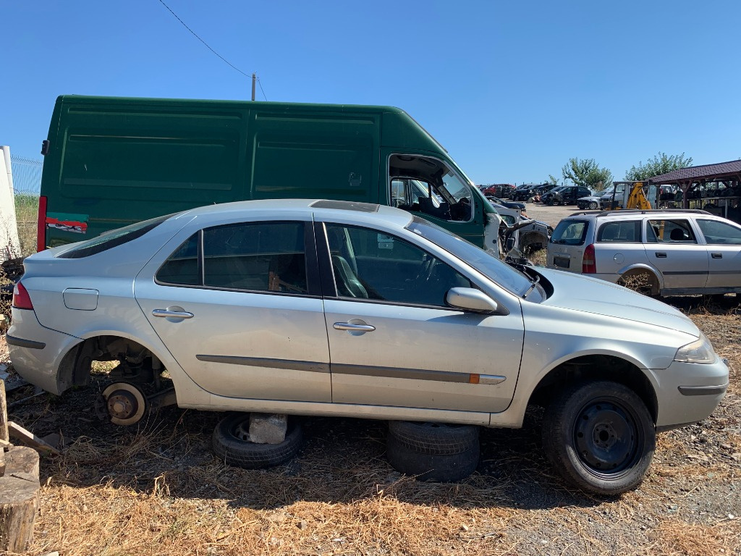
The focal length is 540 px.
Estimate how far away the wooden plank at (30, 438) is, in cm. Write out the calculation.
Endpoints: (7, 424), (58, 453)
True size ≈ 35.3 cm
Size in the image = √((58 − 7)² + (453 − 424)²) = 59 px
Depth = focal length × true size ÷ size in the image = 540 × 35.3 ÷ 59 = 323.1 cm
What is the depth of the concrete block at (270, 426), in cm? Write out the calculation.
Endpoints: (248, 428), (287, 428)
True size ≈ 24.7 cm
Size in the image = 287 − 248 = 39 px
Depth = focal length × true size ÷ size in the image = 540 × 24.7 ÷ 39 = 342.0 cm
